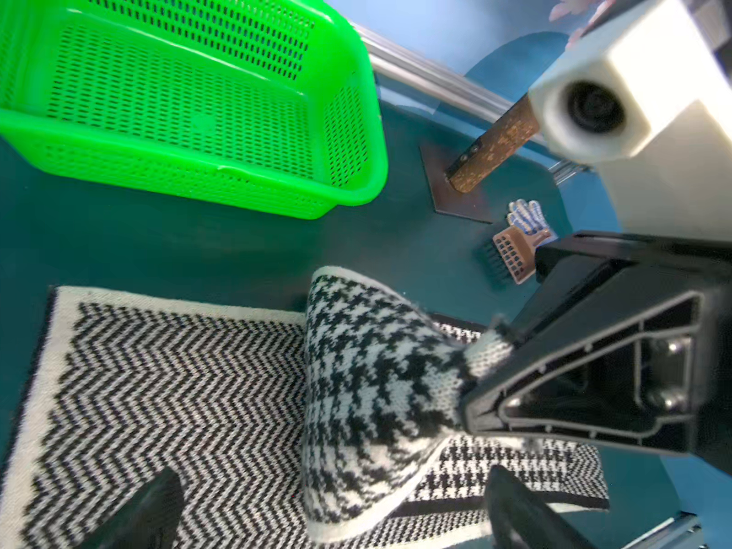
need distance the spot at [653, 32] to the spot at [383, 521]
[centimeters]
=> 37.0 centimeters
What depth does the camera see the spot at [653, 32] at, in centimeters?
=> 8.9 centimeters
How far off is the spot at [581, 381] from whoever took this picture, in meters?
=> 0.134 meters
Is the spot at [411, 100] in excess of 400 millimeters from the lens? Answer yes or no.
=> Yes
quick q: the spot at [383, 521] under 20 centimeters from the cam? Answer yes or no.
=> No
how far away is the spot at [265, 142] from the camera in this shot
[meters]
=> 0.370 meters
